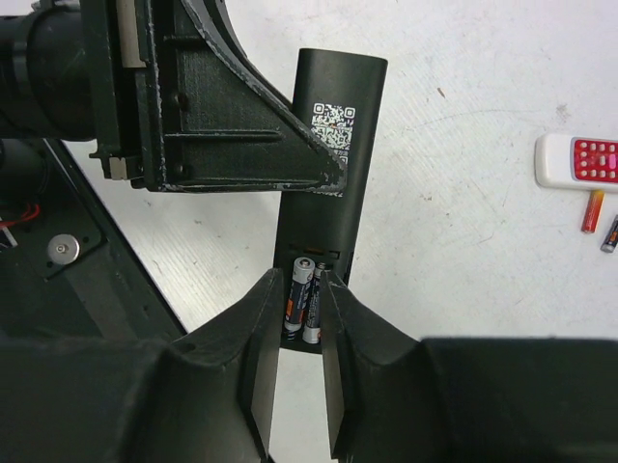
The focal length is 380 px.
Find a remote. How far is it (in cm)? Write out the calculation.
Location: (570, 161)
Edges: (575, 188), (579, 137)
Size in pixels = √((579 − 575)² + (188 − 137)²) = 51 px
Physical size ≈ 5.1 cm
Depth = focal length × physical size ÷ size in pixels = 380 × 5.1 ÷ 51 = 38.0 cm
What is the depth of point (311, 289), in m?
0.193
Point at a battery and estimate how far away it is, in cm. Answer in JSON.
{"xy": [303, 269], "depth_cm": 18.6}
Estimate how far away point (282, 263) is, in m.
0.191
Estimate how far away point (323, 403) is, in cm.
35.6
